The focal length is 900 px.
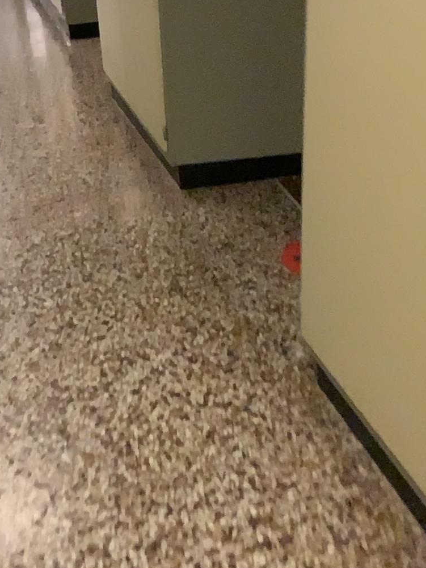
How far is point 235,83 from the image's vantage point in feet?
10.6

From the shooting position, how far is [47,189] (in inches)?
136

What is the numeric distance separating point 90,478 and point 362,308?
719 mm

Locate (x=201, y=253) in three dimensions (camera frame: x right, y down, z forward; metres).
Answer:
(-0.04, -0.10, 2.92)

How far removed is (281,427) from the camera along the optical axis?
2127 millimetres

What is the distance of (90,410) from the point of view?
2223 mm

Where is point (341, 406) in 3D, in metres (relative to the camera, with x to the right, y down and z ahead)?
(0.30, 0.28, 2.09)

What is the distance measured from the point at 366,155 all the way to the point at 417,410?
1.55ft

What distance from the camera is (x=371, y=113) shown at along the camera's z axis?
163cm

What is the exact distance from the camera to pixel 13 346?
2.49 meters

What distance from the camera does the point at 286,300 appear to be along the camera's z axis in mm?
2630

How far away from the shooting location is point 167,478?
1988 millimetres

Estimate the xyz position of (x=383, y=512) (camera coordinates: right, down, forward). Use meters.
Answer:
(0.35, 0.47, 1.86)

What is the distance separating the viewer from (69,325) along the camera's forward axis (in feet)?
8.44

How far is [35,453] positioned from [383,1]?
4.10 ft
